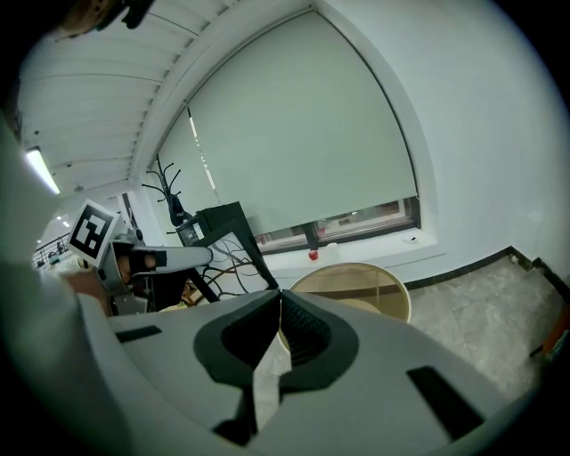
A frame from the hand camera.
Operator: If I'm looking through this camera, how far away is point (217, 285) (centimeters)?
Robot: That's 19.6 cm.
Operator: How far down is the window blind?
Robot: Most of the way down
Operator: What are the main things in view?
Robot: A gripper holding something pale, a round tan bin, a window with a blind, a black stand with cables, and a white piece with a black-and-white marker.
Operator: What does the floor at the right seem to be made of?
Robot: It seems to be made of grey stone or stone-look tile.
